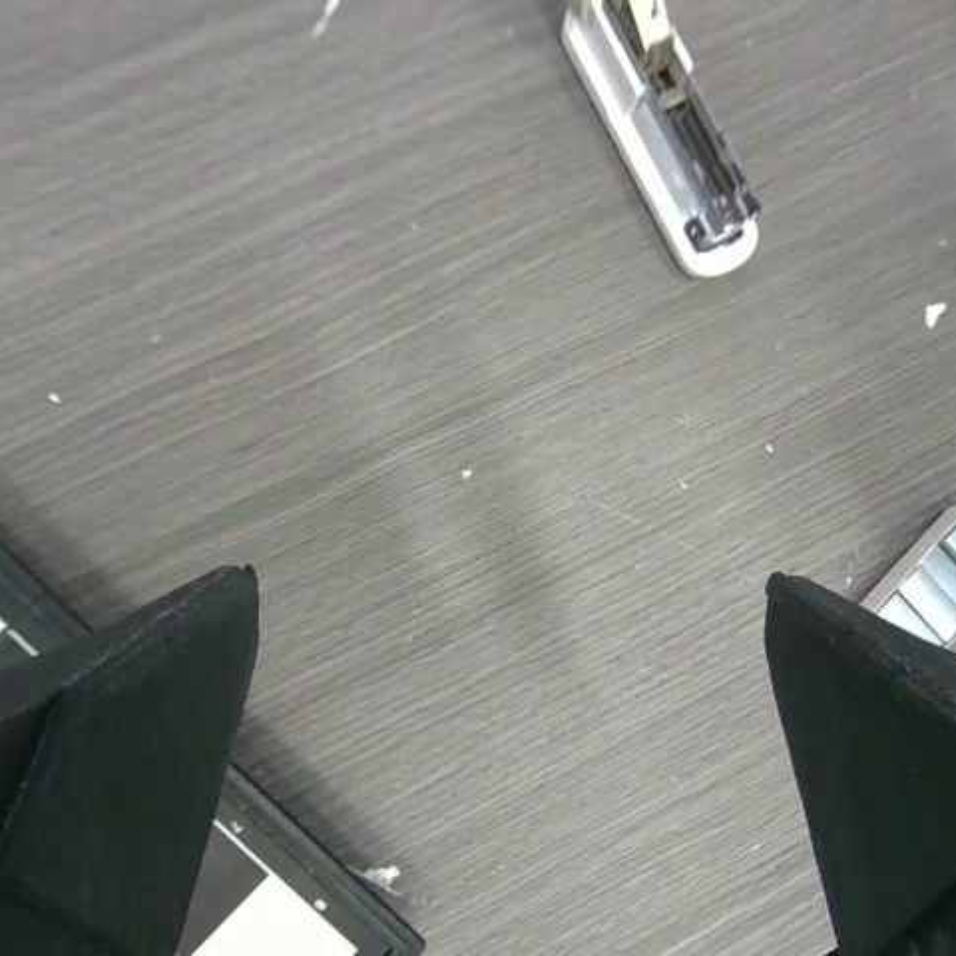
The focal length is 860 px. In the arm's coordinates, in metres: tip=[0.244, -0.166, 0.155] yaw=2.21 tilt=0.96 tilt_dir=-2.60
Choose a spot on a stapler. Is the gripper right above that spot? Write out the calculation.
Stapler: pixel (626, 50)
Going straight down, the gripper lands at: (453, 568)
Error right in the picture ≈ 0.050 m
Error up in the picture ≈ 0.165 m
Picture right, in the arm's axes = (cos(yaw), sin(yaw)) = (cos(2.21), sin(2.21)) = (-0.597, 0.803)
Picture up, in the arm's axes = (-sin(yaw), cos(yaw)) = (-0.803, -0.597)
Move = error right × picture right + error up × picture up = 0.050 × (-0.597, 0.803) + 0.165 × (-0.803, -0.597) = (-0.162, -0.058) m
Goal = tip + move = (0.244, -0.166) + (-0.162, -0.058) = (0.082, -0.224) m
Distance to move = √((-0.162)² + (-0.058)²) = 0.172 m
Lined up (within 0.02 m)? 0.172 ≥ 0.02, so no
